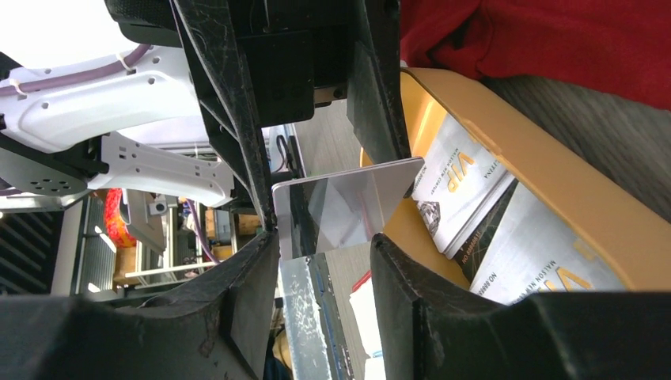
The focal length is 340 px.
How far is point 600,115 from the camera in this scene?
130 millimetres

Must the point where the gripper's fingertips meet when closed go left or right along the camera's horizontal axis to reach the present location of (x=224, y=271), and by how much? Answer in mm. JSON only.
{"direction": "left", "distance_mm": 27}

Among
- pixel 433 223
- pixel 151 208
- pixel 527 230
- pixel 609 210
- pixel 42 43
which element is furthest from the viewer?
pixel 151 208

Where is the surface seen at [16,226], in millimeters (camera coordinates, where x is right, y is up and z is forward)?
(-3079, -318, 3308)

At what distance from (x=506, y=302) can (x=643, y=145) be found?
0.086 meters

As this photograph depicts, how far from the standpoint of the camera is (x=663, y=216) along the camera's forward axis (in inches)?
4.49

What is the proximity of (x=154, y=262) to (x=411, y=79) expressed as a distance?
14.072ft

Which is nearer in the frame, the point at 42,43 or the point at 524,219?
the point at 524,219

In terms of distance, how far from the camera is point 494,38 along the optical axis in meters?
0.168

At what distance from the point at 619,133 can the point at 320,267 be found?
47.5 cm

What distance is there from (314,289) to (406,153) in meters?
0.488

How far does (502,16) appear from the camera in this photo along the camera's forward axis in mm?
159

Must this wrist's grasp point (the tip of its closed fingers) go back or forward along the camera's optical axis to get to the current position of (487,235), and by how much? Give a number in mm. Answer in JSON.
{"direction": "forward", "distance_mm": 27}

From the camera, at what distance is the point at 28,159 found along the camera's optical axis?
0.306m

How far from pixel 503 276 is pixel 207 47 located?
0.165 m

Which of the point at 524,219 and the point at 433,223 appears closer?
the point at 524,219

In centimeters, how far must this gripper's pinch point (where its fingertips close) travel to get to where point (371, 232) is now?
2.8

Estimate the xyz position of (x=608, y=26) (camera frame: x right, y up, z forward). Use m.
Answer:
(0.095, 0.058, 0.116)

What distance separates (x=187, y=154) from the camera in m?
0.885

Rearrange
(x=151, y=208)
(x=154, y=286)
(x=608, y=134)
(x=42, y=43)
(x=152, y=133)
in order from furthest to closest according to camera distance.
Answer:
(x=154, y=286) → (x=151, y=208) → (x=152, y=133) → (x=42, y=43) → (x=608, y=134)

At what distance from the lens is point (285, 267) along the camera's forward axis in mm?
886

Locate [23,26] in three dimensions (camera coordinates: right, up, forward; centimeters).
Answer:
(-50.6, 27.5, 55.8)

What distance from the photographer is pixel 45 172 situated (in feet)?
1.085

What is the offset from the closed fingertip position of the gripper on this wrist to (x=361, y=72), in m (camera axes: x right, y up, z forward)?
(0.017, 0.075, 0.010)

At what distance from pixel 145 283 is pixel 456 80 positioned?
440.2cm

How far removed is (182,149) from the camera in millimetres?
880

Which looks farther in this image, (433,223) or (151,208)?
(151,208)
